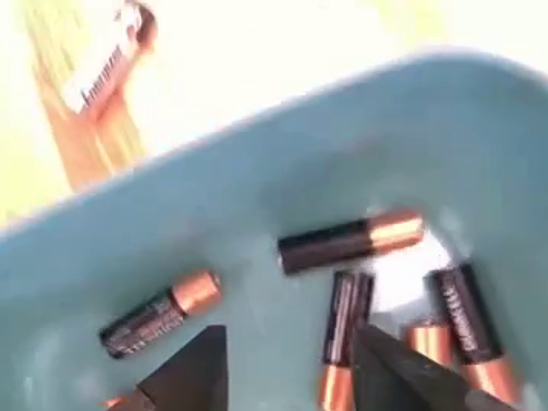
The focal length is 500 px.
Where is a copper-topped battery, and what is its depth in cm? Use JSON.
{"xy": [363, 238], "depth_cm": 16.6}
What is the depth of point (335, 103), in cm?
11.8
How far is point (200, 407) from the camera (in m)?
0.071
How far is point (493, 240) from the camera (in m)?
0.163
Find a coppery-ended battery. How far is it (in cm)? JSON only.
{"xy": [186, 299], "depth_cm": 17.4}
